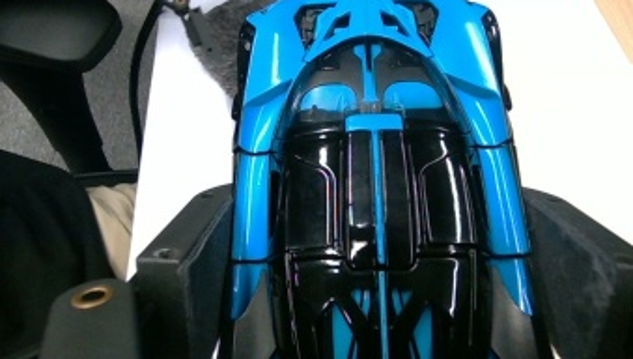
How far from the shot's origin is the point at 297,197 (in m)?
0.082

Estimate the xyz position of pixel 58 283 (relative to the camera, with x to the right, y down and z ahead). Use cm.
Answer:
(-23.1, 9.3, 37.1)

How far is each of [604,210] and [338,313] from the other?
0.359 meters

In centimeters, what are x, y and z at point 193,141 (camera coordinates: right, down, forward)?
(-11.2, -3.5, 37.2)

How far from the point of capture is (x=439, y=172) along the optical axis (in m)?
0.080

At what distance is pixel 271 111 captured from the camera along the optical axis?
3.48 inches

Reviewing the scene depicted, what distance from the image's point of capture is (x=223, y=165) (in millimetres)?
361

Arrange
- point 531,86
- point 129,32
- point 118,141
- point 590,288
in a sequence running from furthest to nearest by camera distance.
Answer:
point 129,32
point 118,141
point 531,86
point 590,288

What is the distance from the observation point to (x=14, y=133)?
1.207m

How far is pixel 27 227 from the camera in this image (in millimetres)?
392

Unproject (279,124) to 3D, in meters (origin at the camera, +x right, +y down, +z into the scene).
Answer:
(-0.008, -0.012, 0.087)

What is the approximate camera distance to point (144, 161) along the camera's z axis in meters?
0.363

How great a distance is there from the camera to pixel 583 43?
16.95 inches

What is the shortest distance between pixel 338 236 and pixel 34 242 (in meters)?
0.410

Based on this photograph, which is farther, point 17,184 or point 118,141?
point 118,141

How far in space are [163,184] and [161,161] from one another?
2.3 cm

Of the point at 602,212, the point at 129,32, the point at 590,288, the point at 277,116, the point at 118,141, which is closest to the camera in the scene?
the point at 590,288

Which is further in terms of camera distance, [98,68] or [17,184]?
[98,68]

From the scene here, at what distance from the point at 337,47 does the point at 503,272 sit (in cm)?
5.8

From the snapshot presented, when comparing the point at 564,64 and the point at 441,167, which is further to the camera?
the point at 564,64

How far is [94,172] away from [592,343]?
62.6 cm

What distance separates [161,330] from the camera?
6.8 centimetres

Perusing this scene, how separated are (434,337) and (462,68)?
0.183ft
